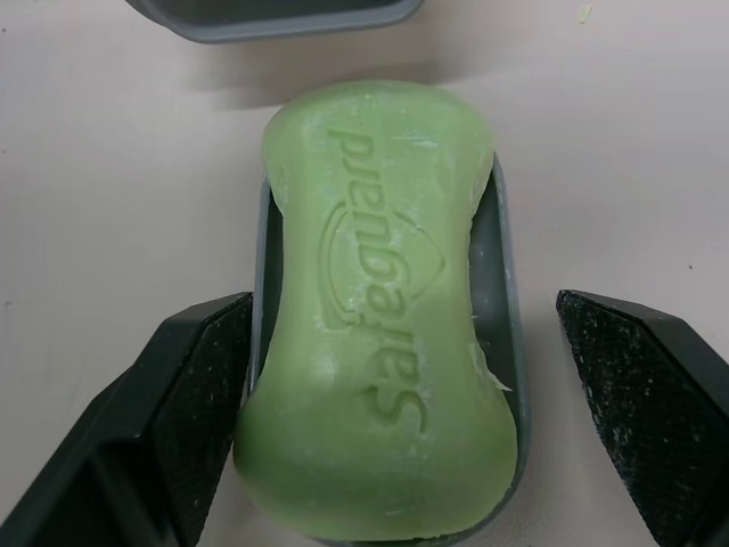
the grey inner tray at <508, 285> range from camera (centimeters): 9.5
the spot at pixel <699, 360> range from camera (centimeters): 6.3
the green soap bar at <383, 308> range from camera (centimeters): 7.4
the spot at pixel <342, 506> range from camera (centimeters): 6.7
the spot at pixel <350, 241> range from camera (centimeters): 7.8
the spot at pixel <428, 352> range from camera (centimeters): 7.2
